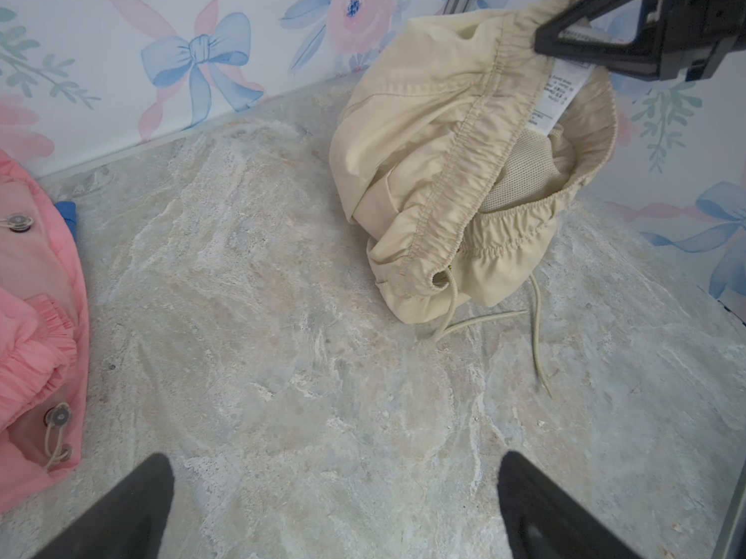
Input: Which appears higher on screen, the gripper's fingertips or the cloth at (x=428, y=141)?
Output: In the camera image, the cloth at (x=428, y=141) appears higher than the gripper's fingertips.
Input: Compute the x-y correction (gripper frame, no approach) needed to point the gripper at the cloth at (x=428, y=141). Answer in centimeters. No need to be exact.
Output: To center the cloth at (x=428, y=141) on the tool axis, the gripper moves 8 cm right and 5 cm up.
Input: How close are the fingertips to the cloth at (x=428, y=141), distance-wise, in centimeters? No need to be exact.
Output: 27 cm, roughly.
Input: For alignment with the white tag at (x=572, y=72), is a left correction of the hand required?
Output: No.
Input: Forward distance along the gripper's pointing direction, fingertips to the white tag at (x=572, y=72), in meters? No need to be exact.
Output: Looks like 0.22 m.
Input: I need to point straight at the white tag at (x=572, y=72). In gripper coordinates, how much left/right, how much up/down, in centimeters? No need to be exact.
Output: The gripper should go 18 cm right and 10 cm up.
